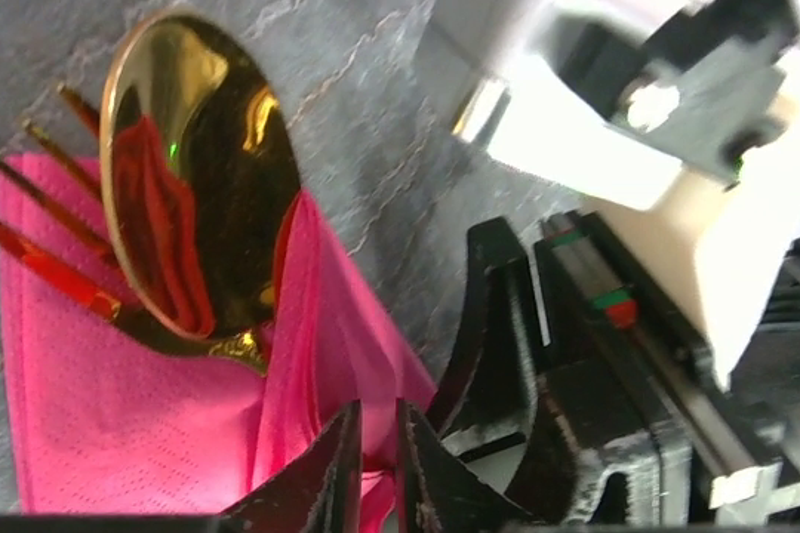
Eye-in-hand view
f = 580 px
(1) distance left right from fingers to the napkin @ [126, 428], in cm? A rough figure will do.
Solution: 5 cm left
